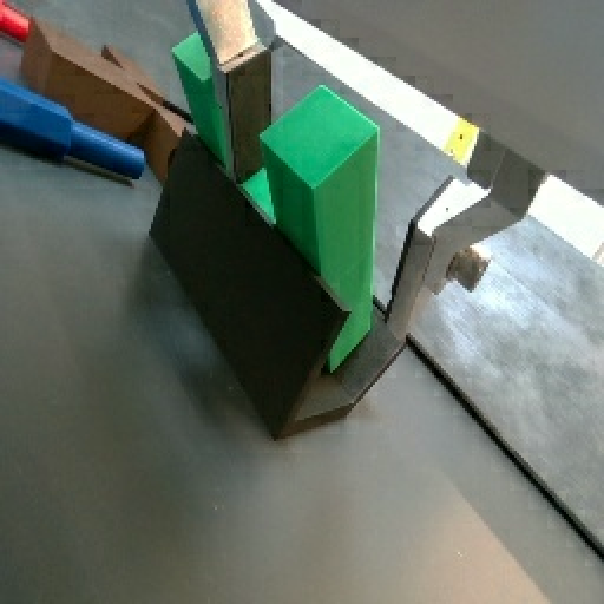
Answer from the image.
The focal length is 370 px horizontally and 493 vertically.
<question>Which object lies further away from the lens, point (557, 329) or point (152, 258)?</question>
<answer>Point (557, 329).</answer>
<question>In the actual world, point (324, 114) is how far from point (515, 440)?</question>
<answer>Roughly 27.6 cm.</answer>
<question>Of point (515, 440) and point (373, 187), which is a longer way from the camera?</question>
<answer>Point (515, 440) is deeper.</answer>
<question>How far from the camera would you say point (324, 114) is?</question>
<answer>Roughly 13.0 cm from the viewpoint.</answer>
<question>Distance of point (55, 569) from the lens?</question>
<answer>Around 7.6 cm.</answer>
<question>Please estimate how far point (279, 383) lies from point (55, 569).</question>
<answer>approx 8.5 cm</answer>
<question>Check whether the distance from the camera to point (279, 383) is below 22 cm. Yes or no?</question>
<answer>yes</answer>
